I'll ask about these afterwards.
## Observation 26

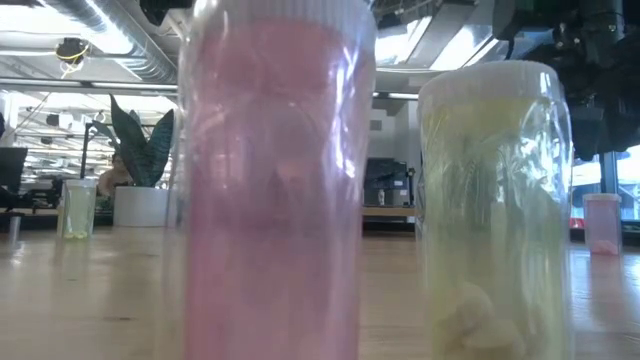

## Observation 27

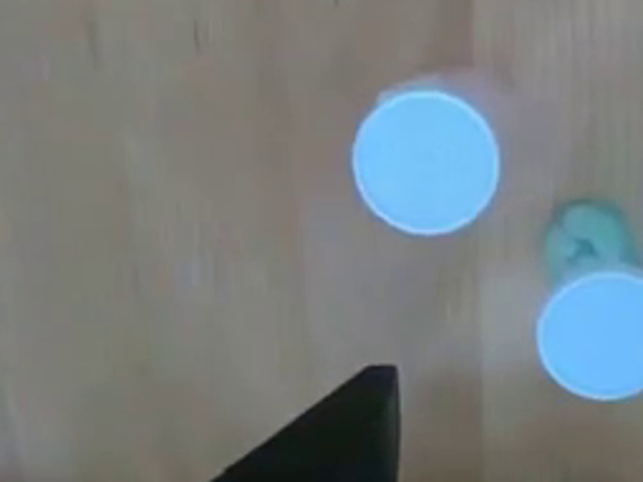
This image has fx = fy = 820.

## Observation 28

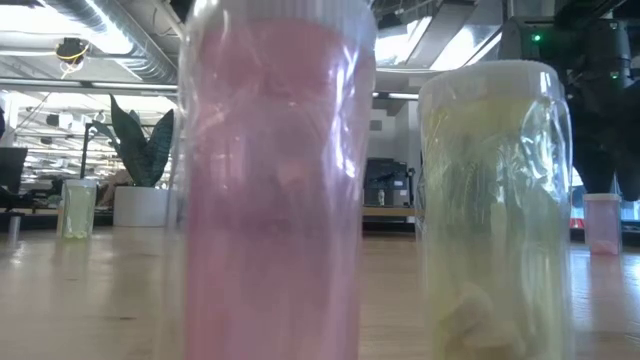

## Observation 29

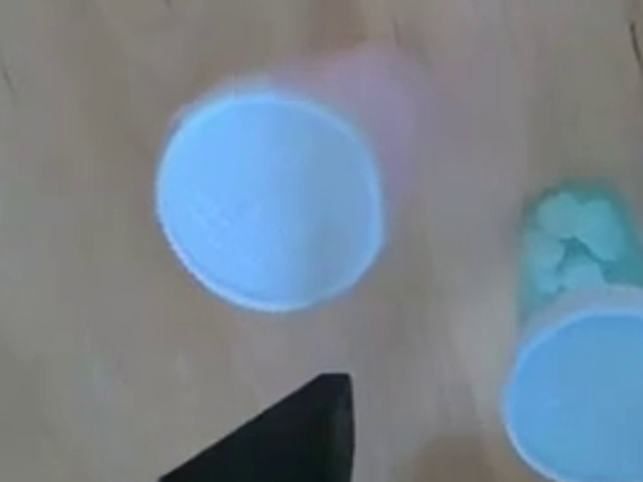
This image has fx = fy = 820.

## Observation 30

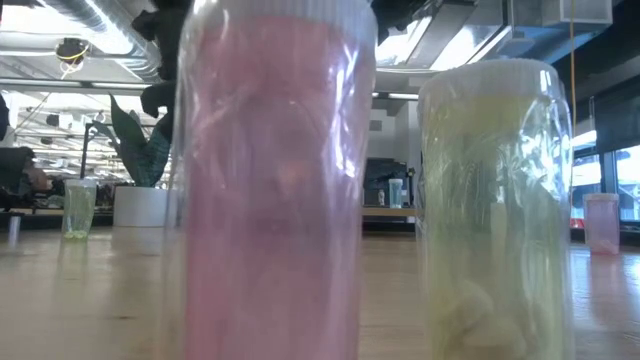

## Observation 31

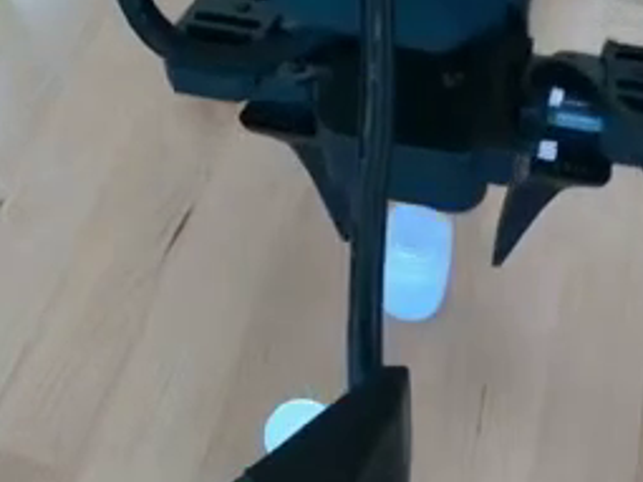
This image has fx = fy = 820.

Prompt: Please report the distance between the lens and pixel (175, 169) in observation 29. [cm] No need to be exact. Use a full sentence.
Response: The camera is separated from pixel (175, 169) in observation 29 by 10 centimetres.

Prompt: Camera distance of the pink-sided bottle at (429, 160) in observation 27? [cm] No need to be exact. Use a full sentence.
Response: The pink-sided bottle at (429, 160) in observation 27 lies at roughly 14 centimetres from the camera.

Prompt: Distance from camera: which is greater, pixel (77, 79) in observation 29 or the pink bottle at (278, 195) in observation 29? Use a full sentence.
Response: Checking pixel (77, 79) in observation 29 against the pink bottle at (278, 195) in observation 29, the farther from the camera turns out to be pixel (77, 79) in observation 29.

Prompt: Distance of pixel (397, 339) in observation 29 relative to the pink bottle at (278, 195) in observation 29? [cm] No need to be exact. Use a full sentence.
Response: The distance separating the pink bottle at (278, 195) in observation 29 and pixel (397, 339) in observation 29 is roughly 8 centimetres.

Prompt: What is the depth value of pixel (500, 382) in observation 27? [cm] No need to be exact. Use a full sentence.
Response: Looking through the camera, pixel (500, 382) in observation 27 is about 22 centimetres away.

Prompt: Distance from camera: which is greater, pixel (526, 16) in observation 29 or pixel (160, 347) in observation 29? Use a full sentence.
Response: Of pixel (526, 16) in observation 29 and pixel (160, 347) in observation 29, the camera is farther from pixel (160, 347) in observation 29.

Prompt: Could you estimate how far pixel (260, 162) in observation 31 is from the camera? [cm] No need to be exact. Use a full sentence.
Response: Looking through the camera, pixel (260, 162) in observation 31 is about 44 centimetres away.

